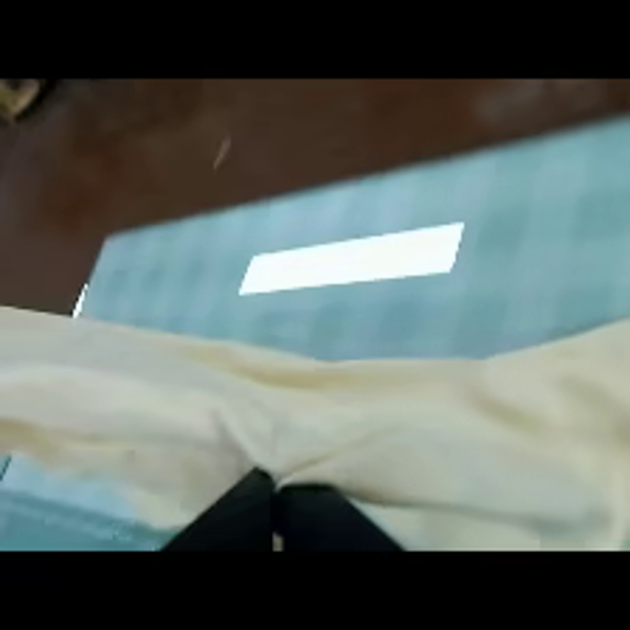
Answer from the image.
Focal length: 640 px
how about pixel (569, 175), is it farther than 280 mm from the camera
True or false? True.
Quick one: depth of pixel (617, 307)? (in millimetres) 454
